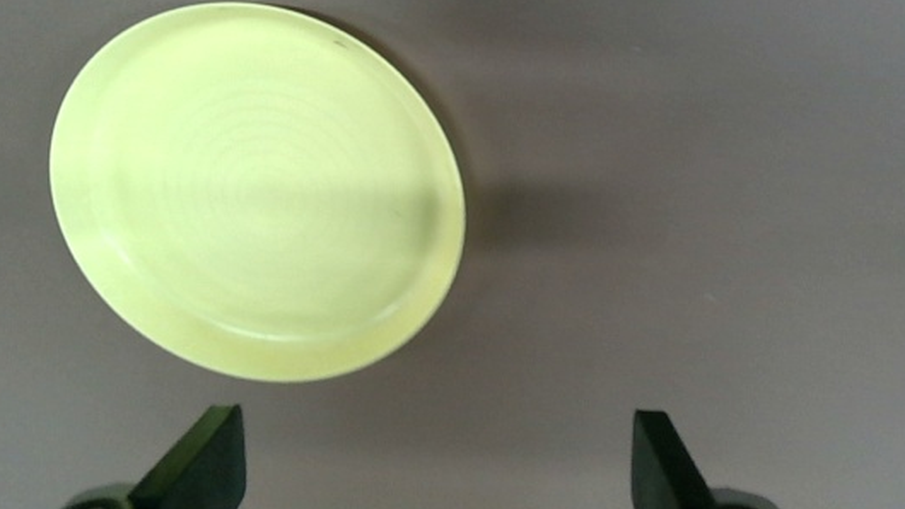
What's the left-right separation from the fingertips to the yellow plate near (256, 190)?
[A] 0.095 m to the right [B] 0.095 m to the left
=> [B] 0.095 m to the left
The yellow plate near (256, 190) - up or down from the gripper axis in the wrist image?
[A] up [B] down
=> [A] up
gripper pushed 0.29 m where it points... still short of the yellow plate near (256, 190)?
[A] No [B] Yes
=> [A] No
